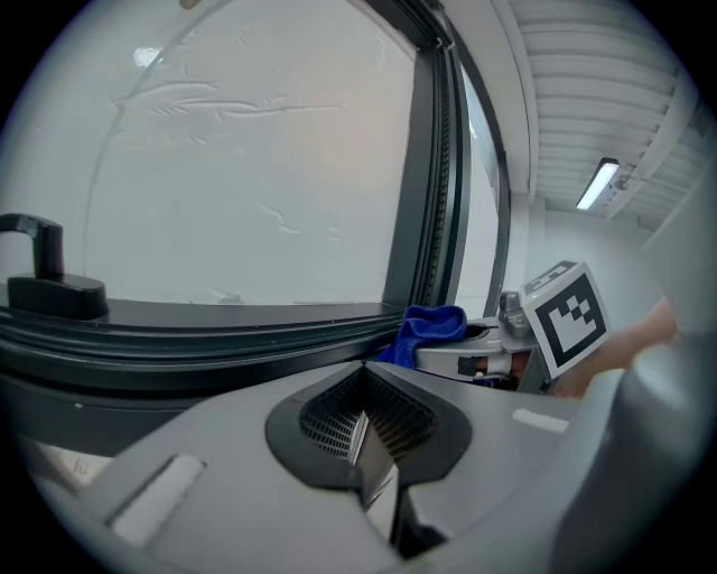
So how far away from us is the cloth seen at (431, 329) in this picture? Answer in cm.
~16.8 centimeters

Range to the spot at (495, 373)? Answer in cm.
~11.3 centimeters

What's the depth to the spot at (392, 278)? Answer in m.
~0.288 meters

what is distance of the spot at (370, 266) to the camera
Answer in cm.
~26.7 centimeters

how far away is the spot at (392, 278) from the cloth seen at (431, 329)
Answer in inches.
~5.3 inches

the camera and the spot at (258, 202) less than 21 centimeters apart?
yes

